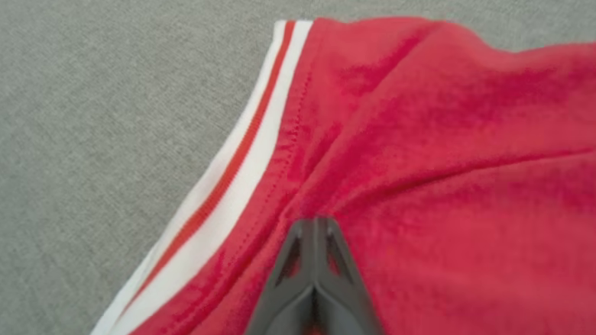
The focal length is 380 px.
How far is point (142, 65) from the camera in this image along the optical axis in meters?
0.186

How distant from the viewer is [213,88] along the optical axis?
172 millimetres

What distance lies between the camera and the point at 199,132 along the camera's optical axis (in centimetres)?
16.0

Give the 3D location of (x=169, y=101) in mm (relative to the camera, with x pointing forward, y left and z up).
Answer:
(171, 57, 29)

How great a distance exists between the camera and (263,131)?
0.474ft

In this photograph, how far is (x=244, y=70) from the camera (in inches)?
6.89

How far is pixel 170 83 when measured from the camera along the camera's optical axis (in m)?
0.177

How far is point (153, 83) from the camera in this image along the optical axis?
17.8 centimetres

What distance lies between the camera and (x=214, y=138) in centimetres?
15.7

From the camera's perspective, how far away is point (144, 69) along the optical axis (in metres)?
0.184
